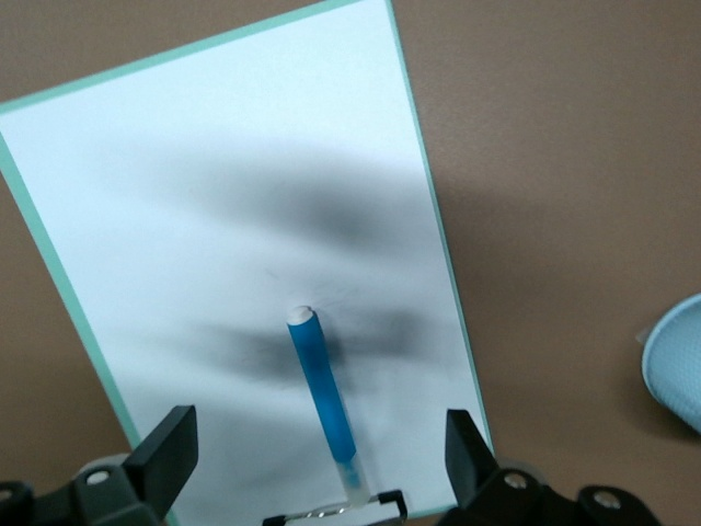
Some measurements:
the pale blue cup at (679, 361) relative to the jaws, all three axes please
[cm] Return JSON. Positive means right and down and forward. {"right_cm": 18.4, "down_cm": -0.2, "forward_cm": 5.8}
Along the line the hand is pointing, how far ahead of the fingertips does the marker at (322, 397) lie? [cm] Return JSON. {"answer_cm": 7.9}
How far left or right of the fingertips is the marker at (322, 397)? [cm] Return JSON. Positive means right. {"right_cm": -0.6}
